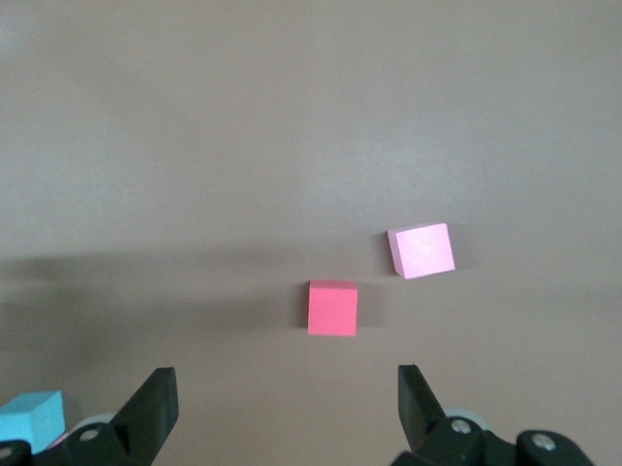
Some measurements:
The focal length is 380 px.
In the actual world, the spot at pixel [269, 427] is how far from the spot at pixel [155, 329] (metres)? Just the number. 0.217
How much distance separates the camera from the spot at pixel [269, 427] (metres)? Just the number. 0.543
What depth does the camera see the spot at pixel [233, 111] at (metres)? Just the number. 0.513
